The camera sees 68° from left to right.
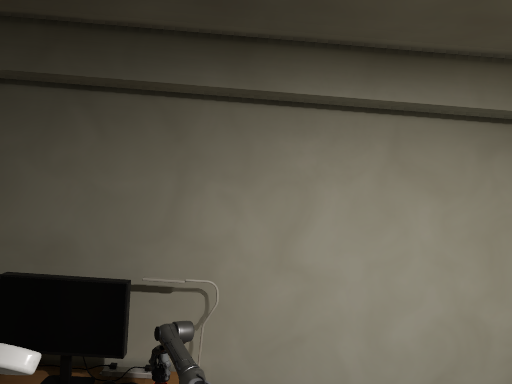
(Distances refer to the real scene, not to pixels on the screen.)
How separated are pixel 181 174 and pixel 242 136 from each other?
38.1 cm

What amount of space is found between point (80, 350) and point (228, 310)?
733 millimetres

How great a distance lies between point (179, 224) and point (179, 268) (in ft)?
0.78

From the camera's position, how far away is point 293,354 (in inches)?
81.66

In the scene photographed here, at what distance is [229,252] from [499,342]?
1.58m

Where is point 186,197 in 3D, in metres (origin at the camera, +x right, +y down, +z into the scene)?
(-0.370, 0.029, 2.014)

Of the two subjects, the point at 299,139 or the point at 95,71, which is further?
the point at 299,139

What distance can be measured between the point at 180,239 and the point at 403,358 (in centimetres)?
139.0

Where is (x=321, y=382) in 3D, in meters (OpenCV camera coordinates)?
(0.361, 1.049, 2.086)

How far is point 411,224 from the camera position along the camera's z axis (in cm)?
205.4

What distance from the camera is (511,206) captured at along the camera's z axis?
2.06 meters

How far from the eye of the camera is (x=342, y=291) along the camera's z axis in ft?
6.77

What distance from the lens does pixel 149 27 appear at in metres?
1.76

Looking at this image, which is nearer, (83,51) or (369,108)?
(83,51)

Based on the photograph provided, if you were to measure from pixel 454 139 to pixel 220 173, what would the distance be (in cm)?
126.9

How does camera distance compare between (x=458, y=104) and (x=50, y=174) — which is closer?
(x=458, y=104)

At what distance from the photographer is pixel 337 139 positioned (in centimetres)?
201.9

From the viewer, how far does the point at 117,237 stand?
79.36 inches

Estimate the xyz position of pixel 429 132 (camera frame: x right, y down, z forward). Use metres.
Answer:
(0.930, -0.319, 2.030)

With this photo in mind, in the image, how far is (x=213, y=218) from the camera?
2024mm

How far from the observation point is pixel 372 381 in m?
2.09
